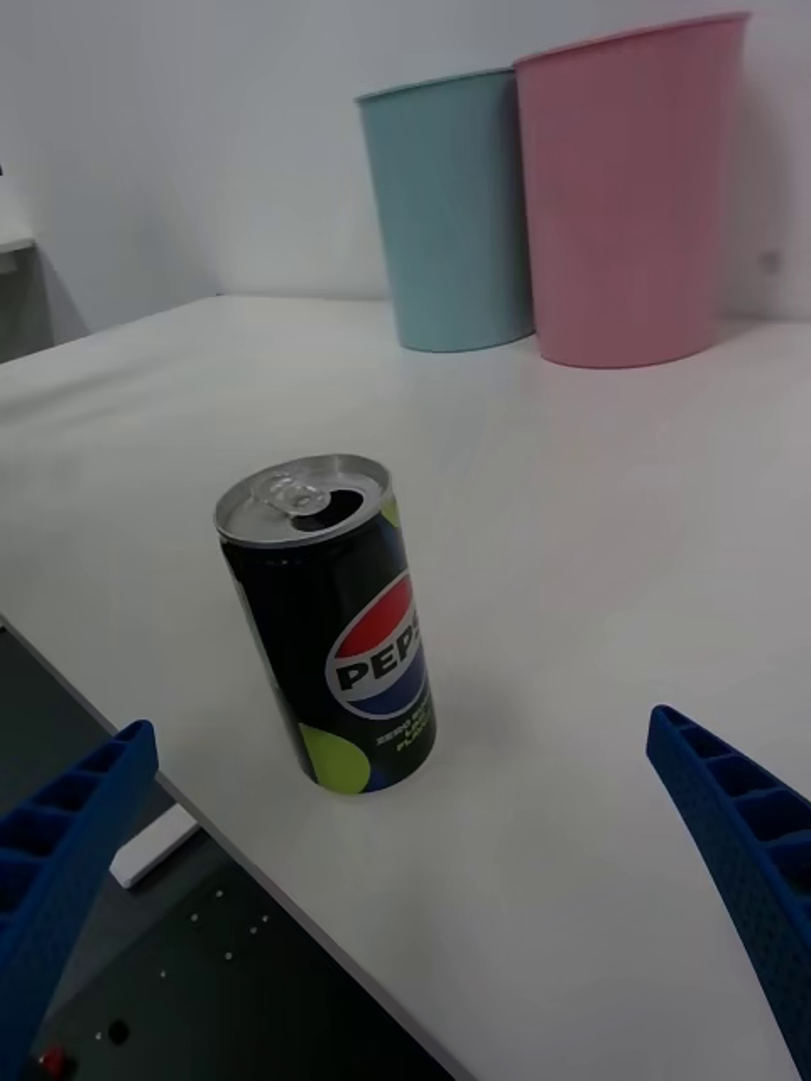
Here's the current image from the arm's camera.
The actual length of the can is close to 11.1 cm.
